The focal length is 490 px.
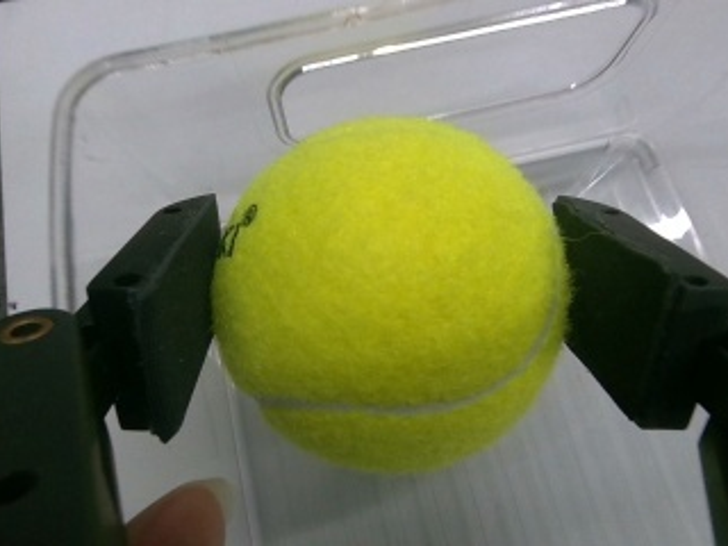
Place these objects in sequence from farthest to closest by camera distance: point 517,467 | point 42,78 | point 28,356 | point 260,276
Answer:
point 42,78 → point 517,467 → point 260,276 → point 28,356

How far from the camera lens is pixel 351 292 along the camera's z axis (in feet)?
0.258

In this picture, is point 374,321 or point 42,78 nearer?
point 374,321

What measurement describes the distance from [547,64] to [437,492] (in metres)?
0.148

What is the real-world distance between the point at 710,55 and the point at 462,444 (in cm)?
17.4

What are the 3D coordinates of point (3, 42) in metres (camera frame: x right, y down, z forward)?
(-0.137, -0.088, 0.181)

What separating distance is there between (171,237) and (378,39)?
126mm

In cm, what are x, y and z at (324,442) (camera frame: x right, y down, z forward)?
(-0.7, 3.1, 8.8)

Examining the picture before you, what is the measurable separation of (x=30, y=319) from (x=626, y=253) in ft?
0.325

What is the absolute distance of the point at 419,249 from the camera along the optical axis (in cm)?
7.9

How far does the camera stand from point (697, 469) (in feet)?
0.432

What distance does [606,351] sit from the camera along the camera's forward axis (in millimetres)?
92

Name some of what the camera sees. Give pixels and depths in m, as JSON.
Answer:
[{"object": "yellow tennis ball", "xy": [387, 294], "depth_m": 0.078}]

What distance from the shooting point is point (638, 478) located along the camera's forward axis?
130mm

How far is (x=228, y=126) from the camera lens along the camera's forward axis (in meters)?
0.166

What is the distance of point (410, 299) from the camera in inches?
3.07

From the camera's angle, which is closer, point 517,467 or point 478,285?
point 478,285

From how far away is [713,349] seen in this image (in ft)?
0.256
